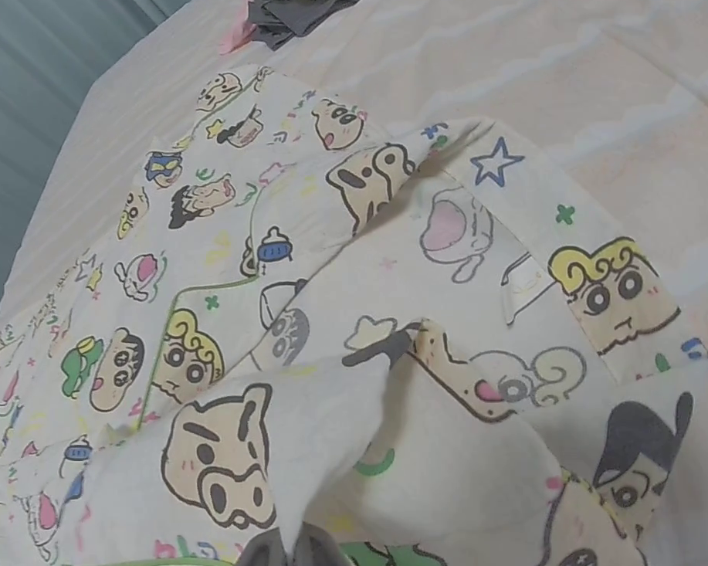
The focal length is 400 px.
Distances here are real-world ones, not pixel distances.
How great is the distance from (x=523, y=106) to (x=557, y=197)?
0.079 metres

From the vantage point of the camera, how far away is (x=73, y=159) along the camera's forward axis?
632mm

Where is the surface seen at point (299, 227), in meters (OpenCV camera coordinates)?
(-0.027, -0.028, 0.197)

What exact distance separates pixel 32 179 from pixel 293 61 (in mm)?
1684

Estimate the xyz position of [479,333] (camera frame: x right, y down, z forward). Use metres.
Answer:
(0.047, 0.018, 0.149)

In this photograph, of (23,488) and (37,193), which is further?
(37,193)

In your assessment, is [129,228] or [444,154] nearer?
[444,154]

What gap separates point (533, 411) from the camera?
12.6 cm

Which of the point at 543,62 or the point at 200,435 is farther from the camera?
the point at 543,62

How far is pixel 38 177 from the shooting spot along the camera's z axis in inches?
54.39

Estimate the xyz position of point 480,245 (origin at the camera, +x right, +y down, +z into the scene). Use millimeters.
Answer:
(53, -16, 169)

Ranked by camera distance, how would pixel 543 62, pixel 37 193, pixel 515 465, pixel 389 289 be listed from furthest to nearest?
pixel 37 193 → pixel 543 62 → pixel 389 289 → pixel 515 465

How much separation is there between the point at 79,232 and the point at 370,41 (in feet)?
1.236

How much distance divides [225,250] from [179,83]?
0.411 meters

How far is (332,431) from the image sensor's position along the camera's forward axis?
0.097 m

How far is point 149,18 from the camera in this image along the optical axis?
1.150 meters

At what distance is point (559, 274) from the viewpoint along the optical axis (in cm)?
14.5

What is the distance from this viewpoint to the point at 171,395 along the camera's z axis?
0.588ft

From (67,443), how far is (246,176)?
21.2 cm

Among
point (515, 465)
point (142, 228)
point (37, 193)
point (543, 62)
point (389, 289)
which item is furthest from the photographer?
point (37, 193)

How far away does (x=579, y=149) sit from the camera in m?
0.173

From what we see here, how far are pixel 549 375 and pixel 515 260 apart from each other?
0.160ft

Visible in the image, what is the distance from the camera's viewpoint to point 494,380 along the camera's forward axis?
0.450 ft
